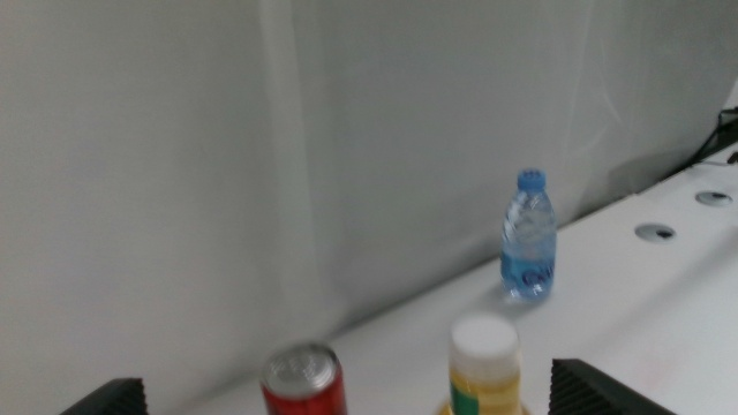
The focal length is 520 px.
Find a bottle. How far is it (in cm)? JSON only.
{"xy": [528, 226], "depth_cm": 59.0}
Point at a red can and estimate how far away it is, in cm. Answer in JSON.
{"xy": [301, 374], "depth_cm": 37.1}
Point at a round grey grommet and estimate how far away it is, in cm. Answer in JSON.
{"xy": [654, 232], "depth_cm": 66.3}
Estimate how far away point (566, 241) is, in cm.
66.7
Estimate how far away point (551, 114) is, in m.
0.693
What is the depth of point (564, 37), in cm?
64.8
